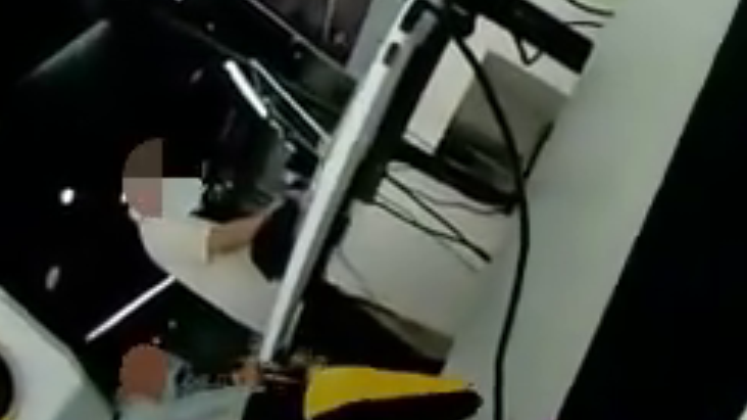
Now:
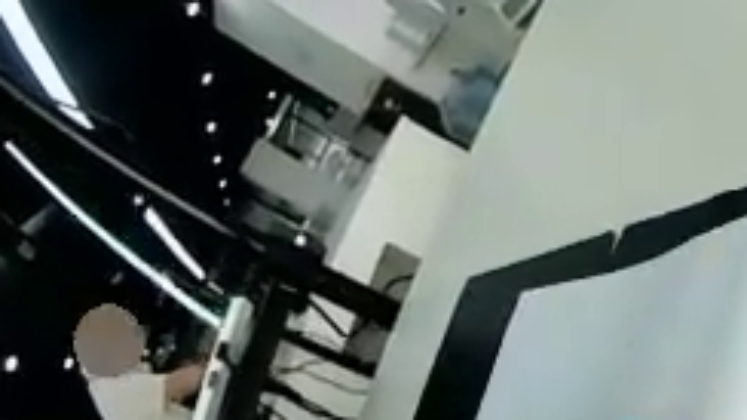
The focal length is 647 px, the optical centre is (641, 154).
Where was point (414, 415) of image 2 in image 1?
[726, 50]
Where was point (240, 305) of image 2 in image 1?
out of view
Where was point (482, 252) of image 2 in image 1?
out of view
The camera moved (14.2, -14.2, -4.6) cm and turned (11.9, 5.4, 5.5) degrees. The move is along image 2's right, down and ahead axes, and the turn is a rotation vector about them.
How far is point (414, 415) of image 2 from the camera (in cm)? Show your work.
In image 1: (726, 50)
Lens distortion: too large to triangulate
Depth by eye ~ 34.2 cm
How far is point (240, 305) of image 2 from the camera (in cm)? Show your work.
In image 1: out of view, so can't triangulate
Depth by eye ~ 42.9 cm
